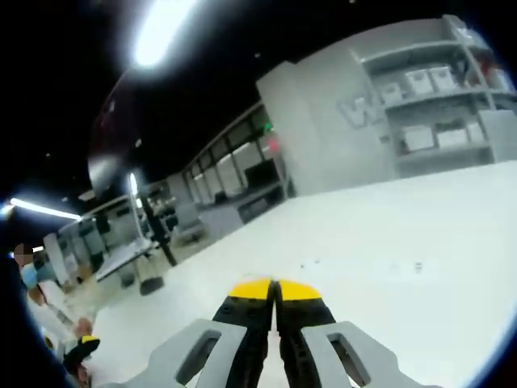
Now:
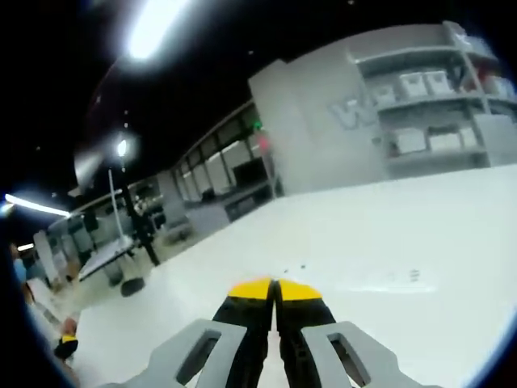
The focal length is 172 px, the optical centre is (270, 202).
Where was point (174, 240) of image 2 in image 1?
[188, 241]
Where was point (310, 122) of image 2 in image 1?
[319, 122]
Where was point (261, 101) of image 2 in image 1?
[270, 102]
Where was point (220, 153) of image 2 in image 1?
[231, 155]
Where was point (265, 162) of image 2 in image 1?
[276, 163]
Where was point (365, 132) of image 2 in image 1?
[373, 130]
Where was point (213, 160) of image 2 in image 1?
[224, 162]
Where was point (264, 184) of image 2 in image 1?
[276, 185]
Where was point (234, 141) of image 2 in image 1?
[245, 143]
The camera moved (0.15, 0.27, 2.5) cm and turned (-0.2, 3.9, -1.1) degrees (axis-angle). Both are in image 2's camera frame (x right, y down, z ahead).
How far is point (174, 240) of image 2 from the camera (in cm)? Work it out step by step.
Match in image 1: (188, 241)
Lens distortion: too large to triangulate
Estimated depth ≈ 273.1 cm
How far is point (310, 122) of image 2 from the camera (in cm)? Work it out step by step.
Match in image 1: (319, 122)
Lens distortion: too large to triangulate
Estimated depth ≈ 241.2 cm
